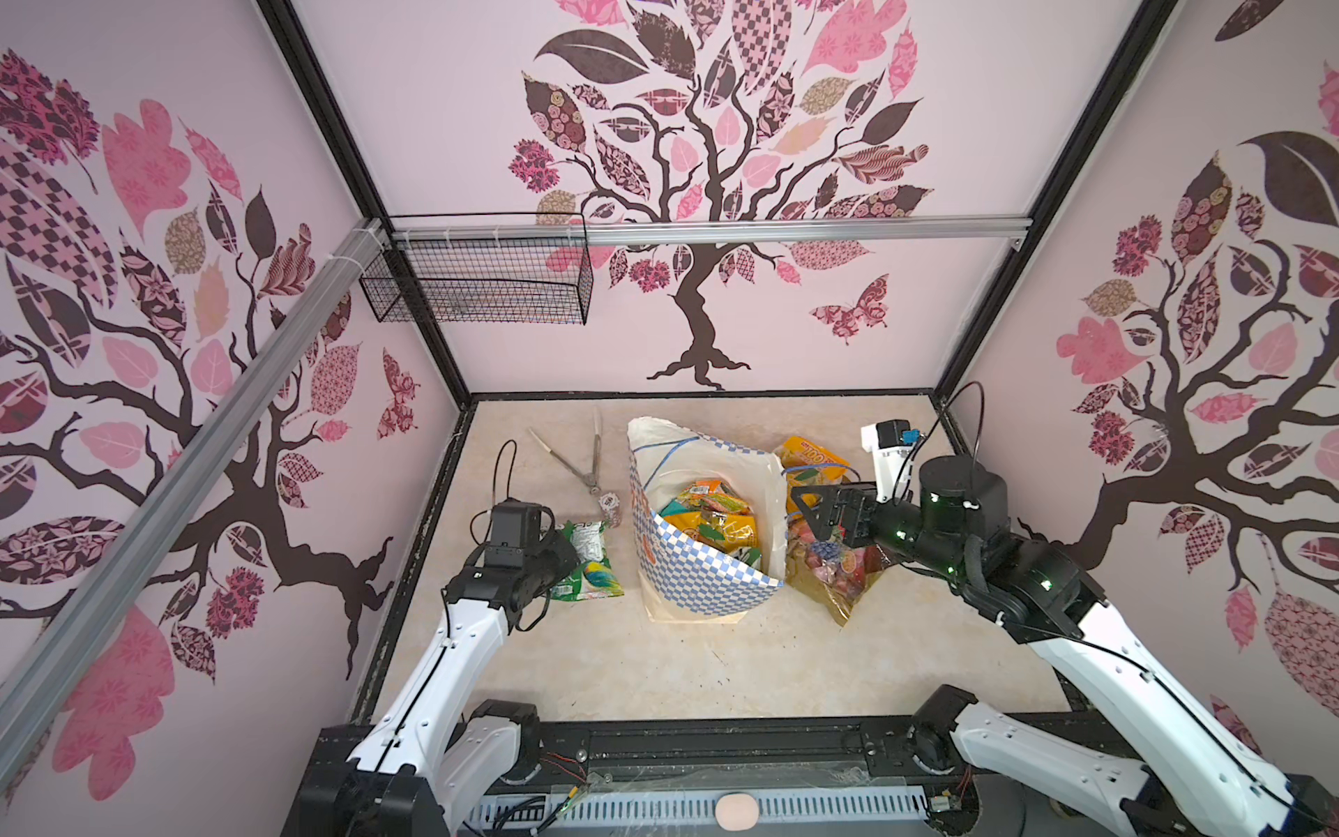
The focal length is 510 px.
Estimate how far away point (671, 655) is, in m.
0.85
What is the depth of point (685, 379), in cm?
124.7
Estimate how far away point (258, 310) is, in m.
0.68
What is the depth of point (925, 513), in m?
0.49
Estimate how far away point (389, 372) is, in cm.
98.5
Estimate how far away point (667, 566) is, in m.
0.77
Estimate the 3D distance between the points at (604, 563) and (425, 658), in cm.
37.4
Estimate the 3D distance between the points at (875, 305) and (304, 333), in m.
1.05
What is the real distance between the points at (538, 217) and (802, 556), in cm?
78.8
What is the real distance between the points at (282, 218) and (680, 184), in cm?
60.1
